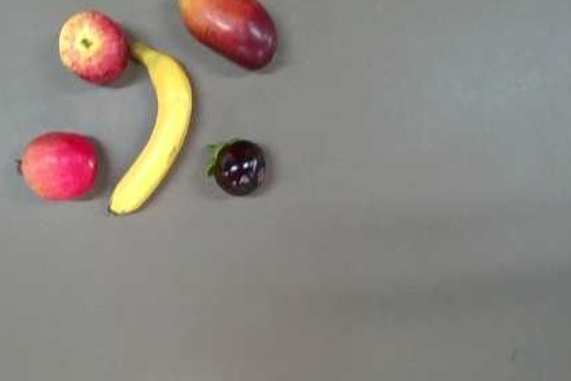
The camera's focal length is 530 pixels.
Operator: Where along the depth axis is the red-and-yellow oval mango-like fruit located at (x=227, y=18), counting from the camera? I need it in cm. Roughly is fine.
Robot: about 53 cm
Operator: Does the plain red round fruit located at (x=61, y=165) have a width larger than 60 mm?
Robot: yes
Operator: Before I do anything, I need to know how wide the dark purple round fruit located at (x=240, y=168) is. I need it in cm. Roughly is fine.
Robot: about 6 cm
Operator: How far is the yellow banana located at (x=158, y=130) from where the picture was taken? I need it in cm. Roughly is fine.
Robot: about 57 cm
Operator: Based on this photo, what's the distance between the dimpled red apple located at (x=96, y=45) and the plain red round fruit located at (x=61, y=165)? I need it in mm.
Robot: about 127 mm
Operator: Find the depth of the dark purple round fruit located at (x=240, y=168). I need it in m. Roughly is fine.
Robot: about 0.56 m
